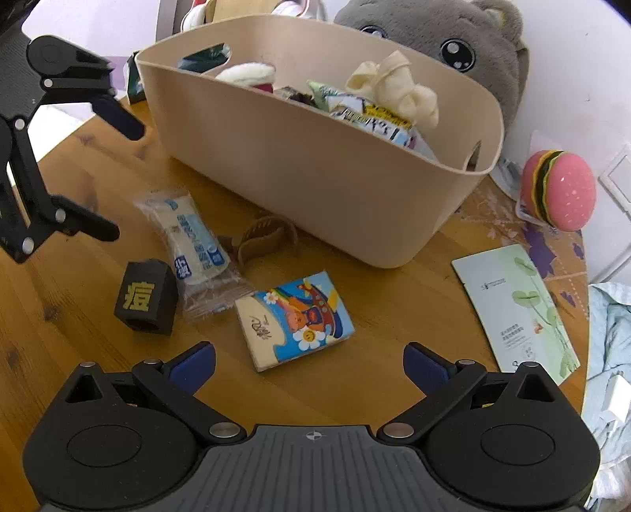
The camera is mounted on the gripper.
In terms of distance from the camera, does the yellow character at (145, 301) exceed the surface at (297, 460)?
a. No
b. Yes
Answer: b
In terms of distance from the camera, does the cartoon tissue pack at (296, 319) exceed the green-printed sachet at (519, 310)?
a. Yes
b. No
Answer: b
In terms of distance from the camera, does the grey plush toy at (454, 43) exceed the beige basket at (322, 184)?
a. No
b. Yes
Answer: b
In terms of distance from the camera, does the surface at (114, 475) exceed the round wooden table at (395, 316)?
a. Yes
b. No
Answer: b
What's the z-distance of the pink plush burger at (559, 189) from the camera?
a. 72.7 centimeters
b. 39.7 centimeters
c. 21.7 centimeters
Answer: c
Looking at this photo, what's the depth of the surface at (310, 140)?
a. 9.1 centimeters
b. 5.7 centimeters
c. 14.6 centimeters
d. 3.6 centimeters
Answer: c
